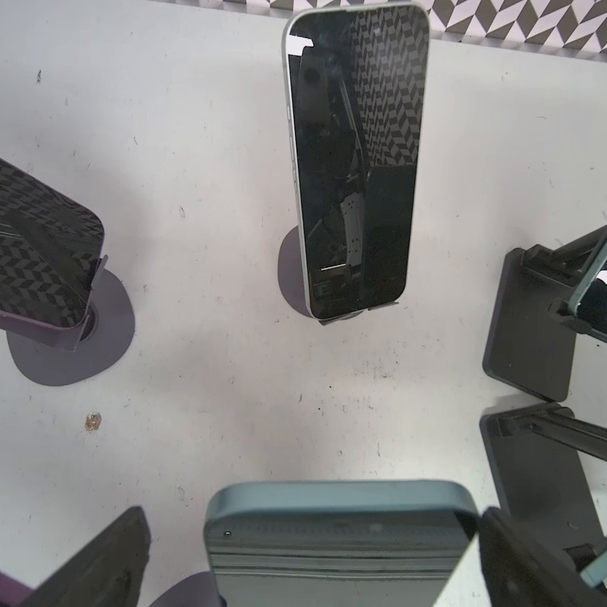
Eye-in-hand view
[request] Please say distance from gripper finger tip until the phone at <354, 51>. Tell me briefly.
[reply] Something like 18.9 centimeters.
[request] Left or right of the gripper: the grey stand at <54, 367>? Answer in a sentence.
[reply] It's left for the grey stand at <54, 367>.
